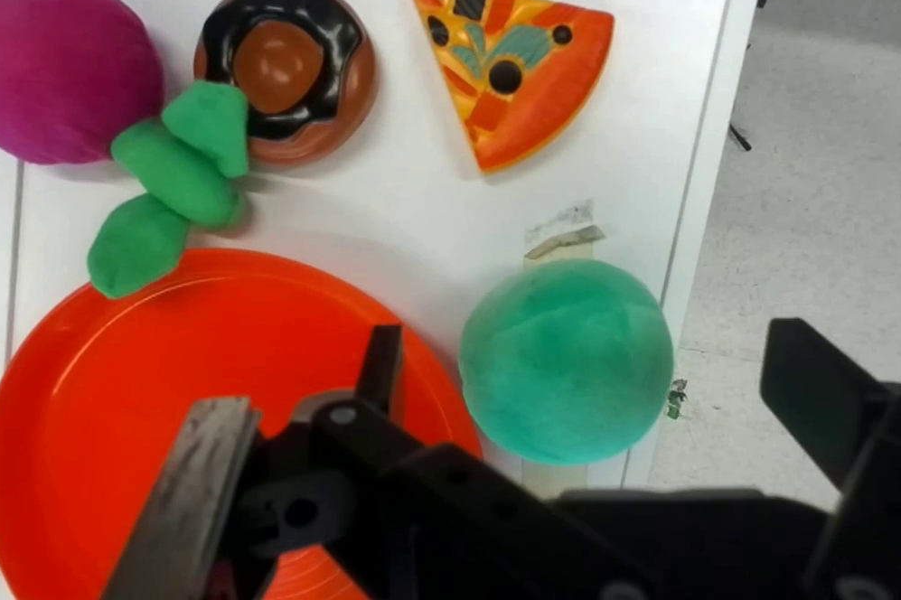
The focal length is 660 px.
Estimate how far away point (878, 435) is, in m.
0.102
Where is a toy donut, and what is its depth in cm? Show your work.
Pixel: (351, 94)
Edge pixels: (248, 96), (358, 18)
Span in the image = sqrt((358 - 248)^2 + (96 - 18)^2) = 135 px
Physical span: about 4.3 cm
Distance = focal length * physical span / span in the image = 660 * 4.3 / 135 = 21.0 cm
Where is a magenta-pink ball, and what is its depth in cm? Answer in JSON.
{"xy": [52, 68], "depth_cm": 19.8}
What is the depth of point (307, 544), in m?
0.115
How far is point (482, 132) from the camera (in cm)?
22.2
